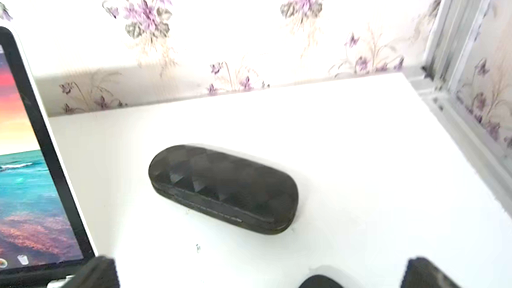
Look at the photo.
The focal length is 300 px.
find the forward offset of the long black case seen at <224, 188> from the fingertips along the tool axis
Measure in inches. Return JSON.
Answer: {"estimate_in": 6.2}
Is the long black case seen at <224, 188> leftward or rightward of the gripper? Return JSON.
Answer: {"estimate": "left"}
